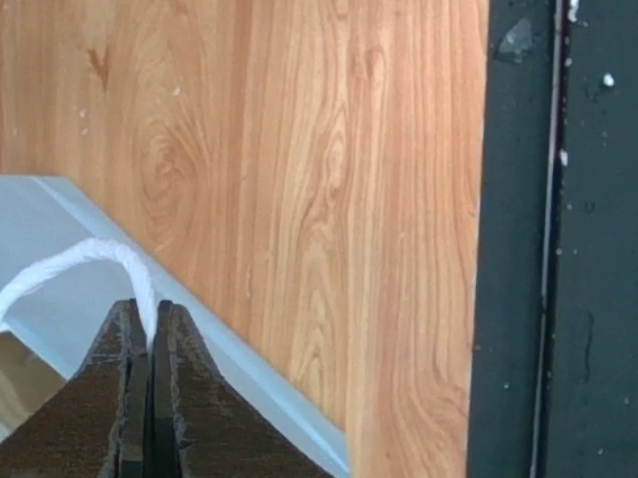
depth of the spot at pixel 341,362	46.9 centimetres
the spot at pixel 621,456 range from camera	47.5 centimetres
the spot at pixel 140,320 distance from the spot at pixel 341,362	34.5 centimetres
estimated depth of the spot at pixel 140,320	13.0 centimetres
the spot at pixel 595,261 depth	46.7 centimetres
